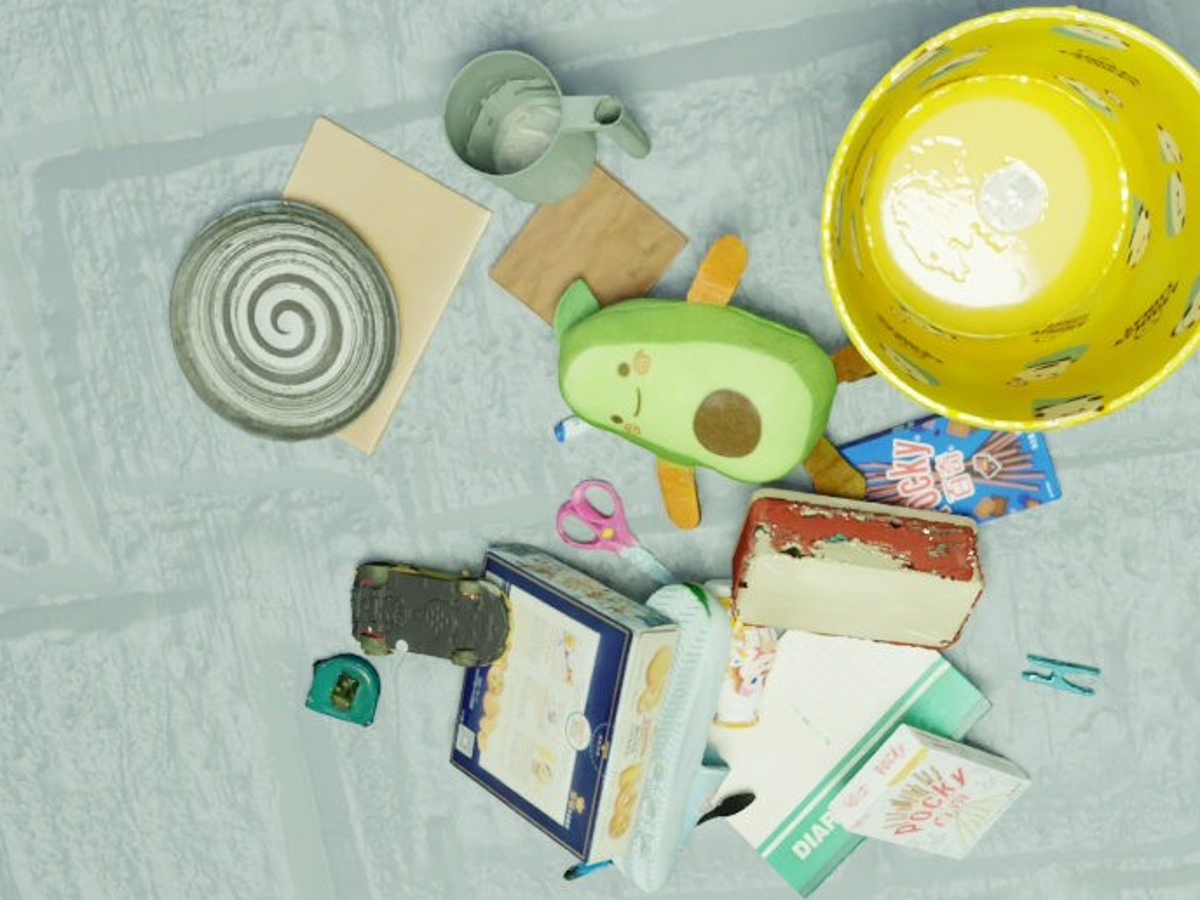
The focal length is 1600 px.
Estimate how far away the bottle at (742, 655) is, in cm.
119.0
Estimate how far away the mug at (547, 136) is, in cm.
108.9
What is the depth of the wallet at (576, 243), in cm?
116.0
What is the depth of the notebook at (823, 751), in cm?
120.3
